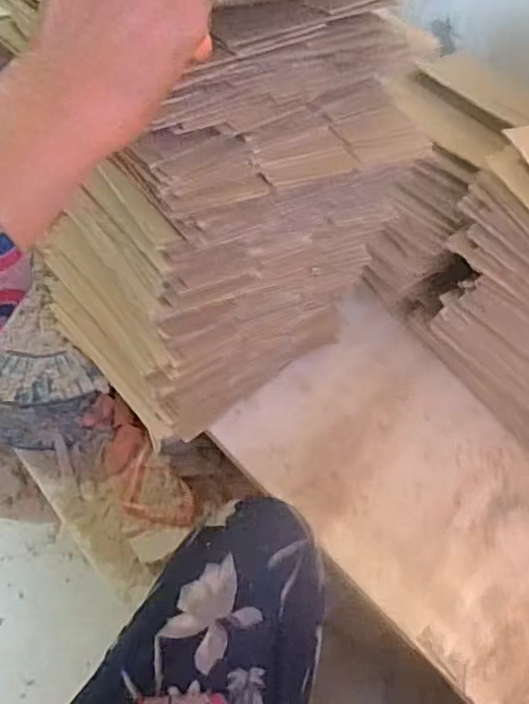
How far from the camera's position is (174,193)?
415mm

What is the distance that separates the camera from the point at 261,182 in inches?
17.57

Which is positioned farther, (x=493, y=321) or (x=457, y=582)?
(x=493, y=321)

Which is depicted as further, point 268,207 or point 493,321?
point 493,321

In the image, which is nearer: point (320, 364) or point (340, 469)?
point (340, 469)

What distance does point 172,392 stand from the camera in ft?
1.884

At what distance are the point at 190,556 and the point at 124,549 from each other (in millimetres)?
177

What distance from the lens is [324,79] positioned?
1.492 ft

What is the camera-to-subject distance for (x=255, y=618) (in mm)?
487

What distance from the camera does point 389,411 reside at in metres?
0.692

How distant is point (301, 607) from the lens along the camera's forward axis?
1.711 ft

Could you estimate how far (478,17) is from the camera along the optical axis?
991mm

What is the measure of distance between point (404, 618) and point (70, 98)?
0.486m

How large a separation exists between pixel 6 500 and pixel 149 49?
0.796m

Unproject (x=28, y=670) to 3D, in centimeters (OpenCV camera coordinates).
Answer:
(-30.8, 41.7, 80.3)

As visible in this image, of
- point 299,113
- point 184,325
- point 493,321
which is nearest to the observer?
point 299,113

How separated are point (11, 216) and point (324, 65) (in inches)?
10.42

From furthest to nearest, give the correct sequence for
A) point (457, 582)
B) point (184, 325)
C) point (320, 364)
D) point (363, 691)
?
point (363, 691) > point (320, 364) > point (457, 582) > point (184, 325)

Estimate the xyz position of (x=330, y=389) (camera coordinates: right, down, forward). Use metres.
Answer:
(0.071, 0.041, 0.694)

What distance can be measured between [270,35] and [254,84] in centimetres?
3.0

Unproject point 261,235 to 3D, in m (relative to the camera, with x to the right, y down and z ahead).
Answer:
(-0.003, -0.088, 0.486)

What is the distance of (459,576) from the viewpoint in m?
0.588

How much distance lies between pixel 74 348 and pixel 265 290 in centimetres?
24.4
